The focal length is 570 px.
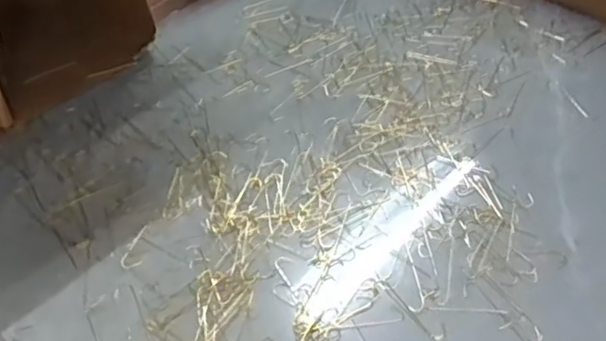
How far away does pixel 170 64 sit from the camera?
64.1 cm

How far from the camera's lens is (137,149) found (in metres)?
0.553

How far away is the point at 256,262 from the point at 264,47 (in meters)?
0.291

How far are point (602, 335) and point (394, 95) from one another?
29.2 cm

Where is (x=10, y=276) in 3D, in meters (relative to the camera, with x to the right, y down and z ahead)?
(-0.228, 0.083, 0.474)

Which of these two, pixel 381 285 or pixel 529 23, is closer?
pixel 381 285

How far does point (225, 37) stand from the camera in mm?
669

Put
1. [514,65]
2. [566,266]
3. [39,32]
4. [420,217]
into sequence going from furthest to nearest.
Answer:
[39,32]
[514,65]
[420,217]
[566,266]

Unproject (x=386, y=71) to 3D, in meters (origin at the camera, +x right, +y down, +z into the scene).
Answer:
(0.088, -0.103, 0.592)

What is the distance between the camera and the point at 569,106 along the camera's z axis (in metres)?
0.534

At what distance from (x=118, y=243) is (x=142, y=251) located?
0.078ft

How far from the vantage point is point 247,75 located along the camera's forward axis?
24.23 inches

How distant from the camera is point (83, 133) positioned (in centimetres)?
57.8

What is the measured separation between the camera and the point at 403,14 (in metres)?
0.663

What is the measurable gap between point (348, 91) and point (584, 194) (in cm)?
24.4

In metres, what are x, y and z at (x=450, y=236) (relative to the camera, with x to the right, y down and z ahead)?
(0.118, 0.052, 0.446)

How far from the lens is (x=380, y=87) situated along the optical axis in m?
0.576

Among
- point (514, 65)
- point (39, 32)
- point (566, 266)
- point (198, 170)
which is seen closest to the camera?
point (566, 266)

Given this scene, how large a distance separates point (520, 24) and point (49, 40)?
1.752 feet

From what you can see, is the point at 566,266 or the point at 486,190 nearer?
the point at 566,266

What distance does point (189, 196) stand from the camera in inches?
19.83

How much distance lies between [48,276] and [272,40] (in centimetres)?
34.1

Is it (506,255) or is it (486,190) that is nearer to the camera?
(506,255)
